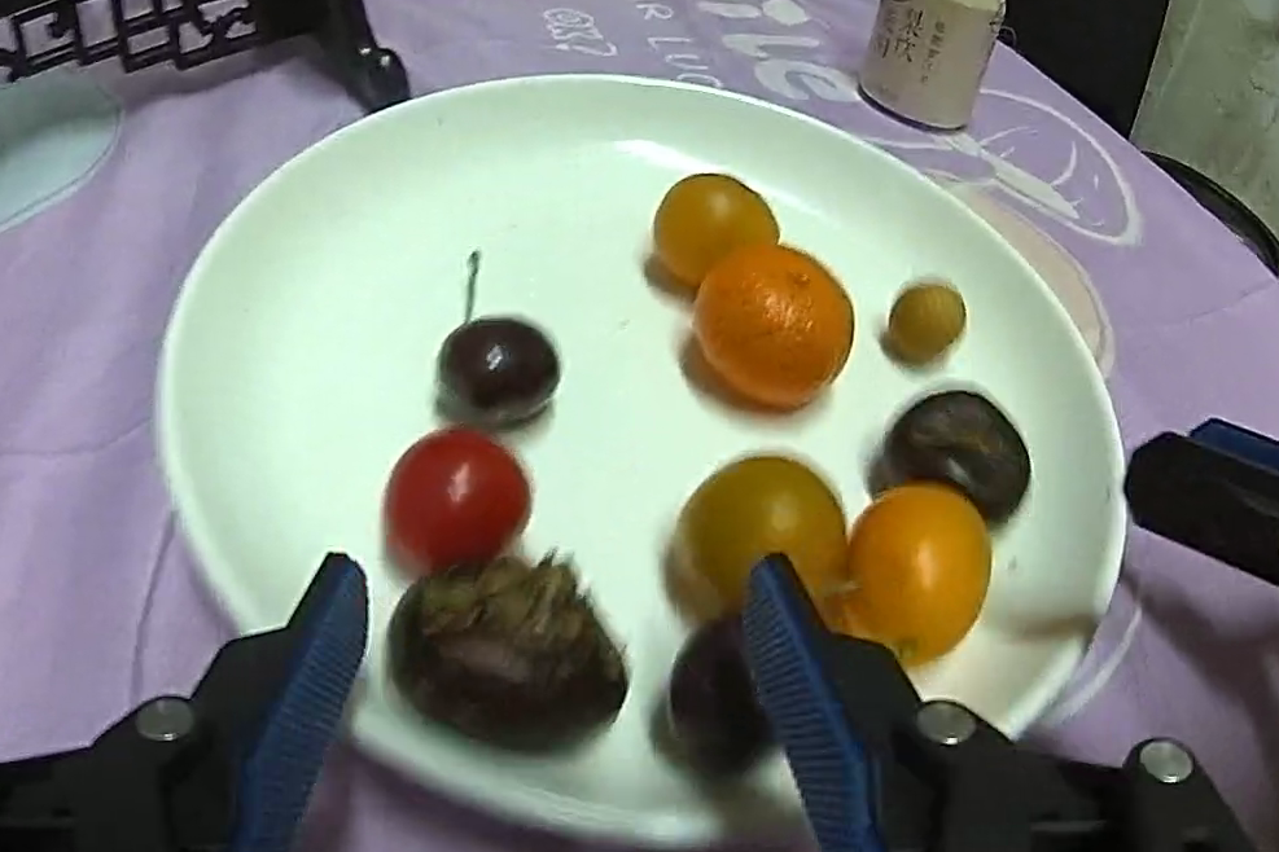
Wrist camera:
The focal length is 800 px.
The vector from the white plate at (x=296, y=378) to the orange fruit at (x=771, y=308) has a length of 12 cm.
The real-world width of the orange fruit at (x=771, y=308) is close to 4 cm.
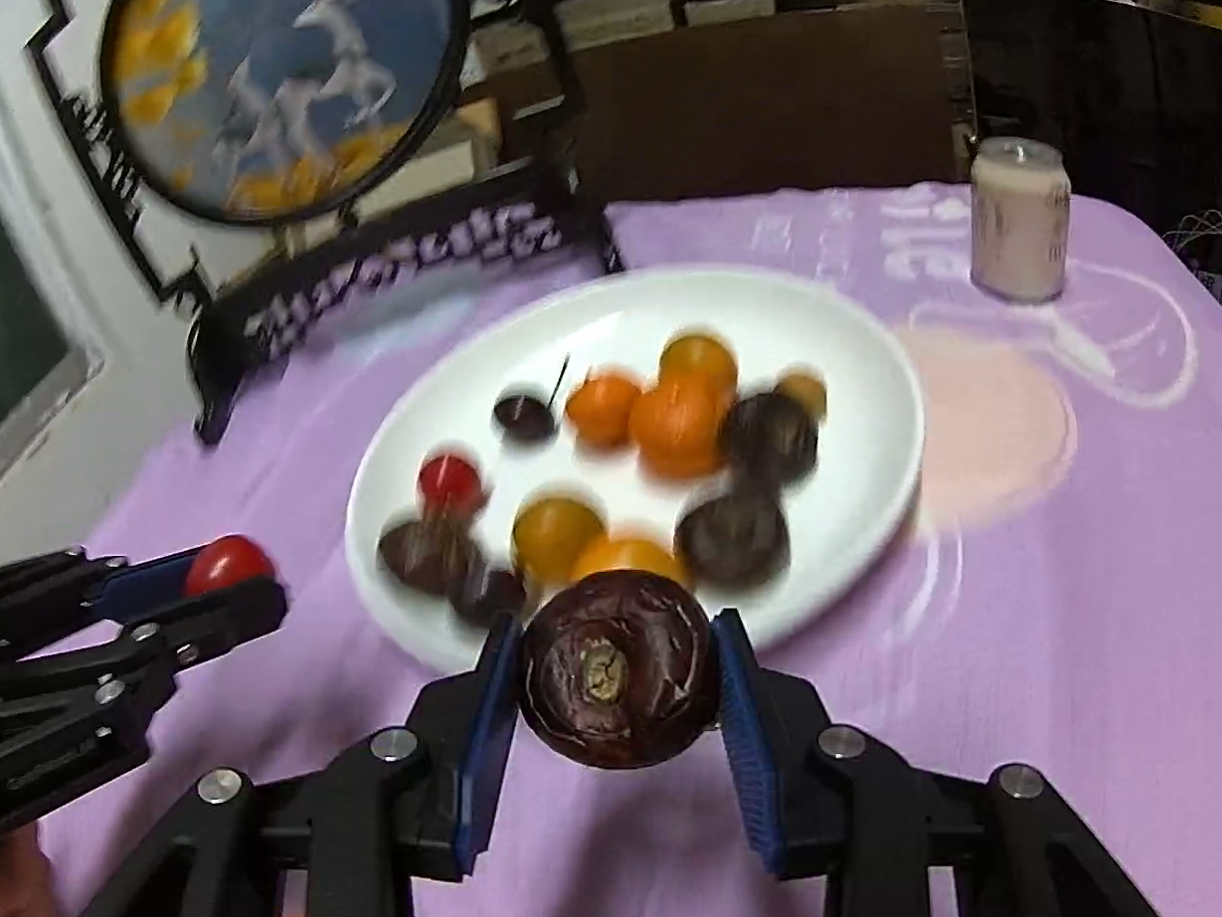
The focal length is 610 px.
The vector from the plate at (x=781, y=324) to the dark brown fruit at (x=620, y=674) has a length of 24 cm.
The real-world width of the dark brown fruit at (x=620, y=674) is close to 4 cm.
